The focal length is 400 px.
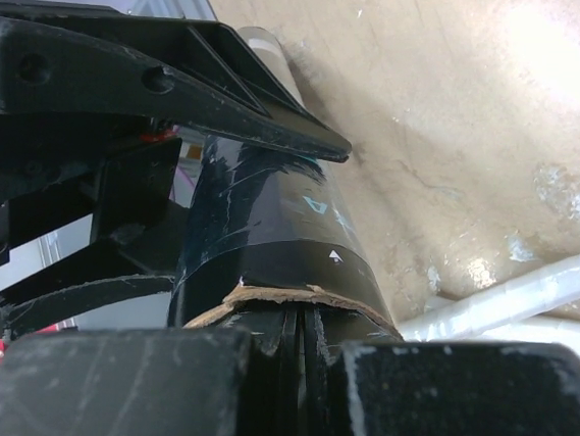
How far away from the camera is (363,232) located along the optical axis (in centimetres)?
37.2

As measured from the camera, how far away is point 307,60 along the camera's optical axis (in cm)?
41.8

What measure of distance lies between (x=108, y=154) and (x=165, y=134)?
3.7 cm

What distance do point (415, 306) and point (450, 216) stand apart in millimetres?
82

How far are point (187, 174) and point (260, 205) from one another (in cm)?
36.4

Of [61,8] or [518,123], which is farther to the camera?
[518,123]

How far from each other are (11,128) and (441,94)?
0.30 metres

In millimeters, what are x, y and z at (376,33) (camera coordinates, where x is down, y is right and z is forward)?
(-172, 81, 368)

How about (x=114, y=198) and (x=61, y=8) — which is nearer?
(x=61, y=8)

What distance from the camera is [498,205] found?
29.9 cm

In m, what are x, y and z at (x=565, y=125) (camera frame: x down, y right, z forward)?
(-0.066, 0.195, 0.273)

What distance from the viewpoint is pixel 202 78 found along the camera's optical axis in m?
0.16

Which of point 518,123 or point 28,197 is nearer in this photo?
point 28,197

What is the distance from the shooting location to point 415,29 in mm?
345

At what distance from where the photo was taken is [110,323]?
0.57 m

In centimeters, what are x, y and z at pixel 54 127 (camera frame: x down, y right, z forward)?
(-3.0, -7.8, 13.4)

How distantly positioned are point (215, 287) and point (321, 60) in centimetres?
35.8

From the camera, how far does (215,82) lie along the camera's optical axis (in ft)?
0.52

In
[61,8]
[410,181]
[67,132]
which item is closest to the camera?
[61,8]

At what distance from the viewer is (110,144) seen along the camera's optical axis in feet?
0.55

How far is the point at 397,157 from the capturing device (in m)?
0.35

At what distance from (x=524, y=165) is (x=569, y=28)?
100mm

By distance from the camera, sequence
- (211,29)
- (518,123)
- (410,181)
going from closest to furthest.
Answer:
(211,29) < (518,123) < (410,181)
